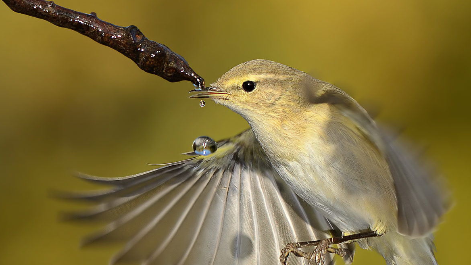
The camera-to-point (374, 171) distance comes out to 17.4 cm.
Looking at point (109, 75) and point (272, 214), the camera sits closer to point (272, 214).
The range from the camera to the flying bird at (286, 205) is 20.7 cm.
